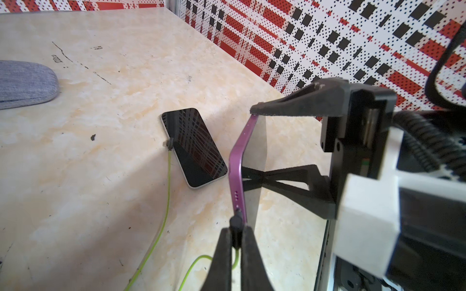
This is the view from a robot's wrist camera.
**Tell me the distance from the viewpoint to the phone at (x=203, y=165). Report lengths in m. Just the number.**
0.273

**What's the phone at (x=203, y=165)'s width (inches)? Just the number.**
2.7

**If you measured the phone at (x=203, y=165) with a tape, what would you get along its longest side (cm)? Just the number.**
14.5

